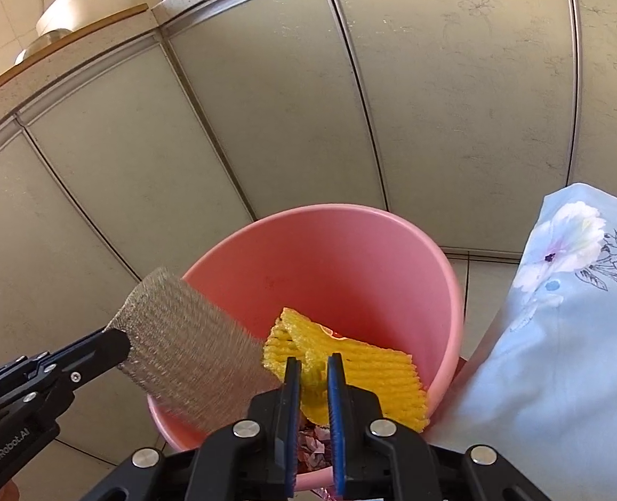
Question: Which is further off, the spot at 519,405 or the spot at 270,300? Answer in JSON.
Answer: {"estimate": "spot at 270,300"}

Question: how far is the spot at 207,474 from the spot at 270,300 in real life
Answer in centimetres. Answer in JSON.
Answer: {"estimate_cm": 26.7}

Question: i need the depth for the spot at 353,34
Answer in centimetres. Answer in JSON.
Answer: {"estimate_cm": 47.0}

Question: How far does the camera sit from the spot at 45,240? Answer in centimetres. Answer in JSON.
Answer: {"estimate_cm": 40.3}

